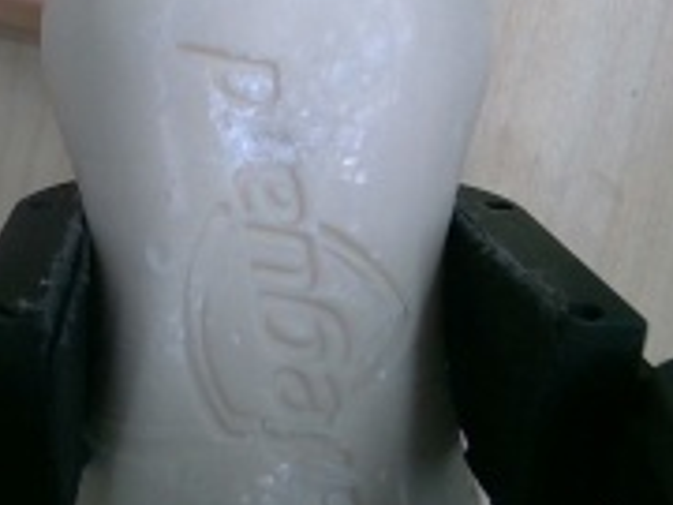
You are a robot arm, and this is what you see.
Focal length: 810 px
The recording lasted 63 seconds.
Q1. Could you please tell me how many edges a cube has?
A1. Twelve edges

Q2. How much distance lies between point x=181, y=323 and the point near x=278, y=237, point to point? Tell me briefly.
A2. Around 1.1 cm.

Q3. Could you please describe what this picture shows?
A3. A pale, glossy object with a narrowed middle and raised or engraved lettering sits between two black gripper jaws, with a light wood-like surface behind it.

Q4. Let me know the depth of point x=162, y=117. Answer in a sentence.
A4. Its depth is about 6.9 cm.

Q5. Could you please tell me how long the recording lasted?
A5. The recording lasted 63 seconds.

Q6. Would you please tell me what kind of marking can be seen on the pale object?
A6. It has lettering running along its length, with a curved outline around part of it.

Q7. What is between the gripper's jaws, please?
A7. A pale, shiny object with a narrowed middle is between the jaws.

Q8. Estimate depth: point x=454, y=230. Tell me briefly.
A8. Maybe 8.8 cm.

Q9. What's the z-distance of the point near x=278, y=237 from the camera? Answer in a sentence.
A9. I'd say 7.2 cm.

